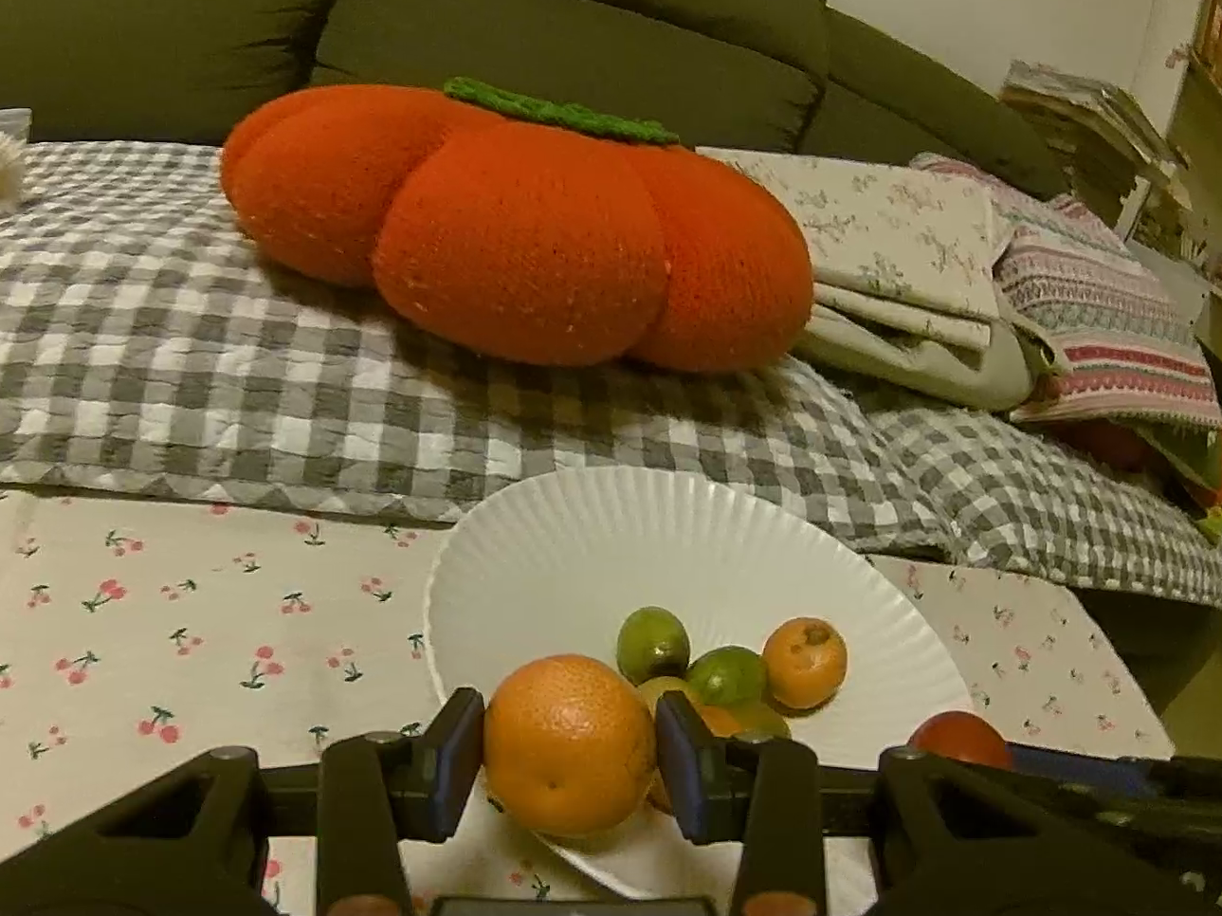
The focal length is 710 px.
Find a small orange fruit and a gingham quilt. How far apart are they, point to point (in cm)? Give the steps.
Small orange fruit: pixel (567, 730), depth ~ 14.0 cm
Gingham quilt: pixel (103, 337), depth ~ 25.6 cm
Offset across the image ~ 24.5 cm
Depth offset = 25.6 - 14.0 = 11.6 cm
Total distance = sqrt(offset across the image**2 + depth offset**2) = sqrt(24.5**2 + 11.6**2) = 27.1 cm
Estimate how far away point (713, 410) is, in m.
0.37
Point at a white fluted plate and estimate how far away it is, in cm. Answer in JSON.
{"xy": [545, 567], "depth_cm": 26.7}
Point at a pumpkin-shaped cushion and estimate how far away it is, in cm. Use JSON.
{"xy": [524, 242], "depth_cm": 26.9}
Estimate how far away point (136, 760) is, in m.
0.18
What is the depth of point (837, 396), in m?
0.47
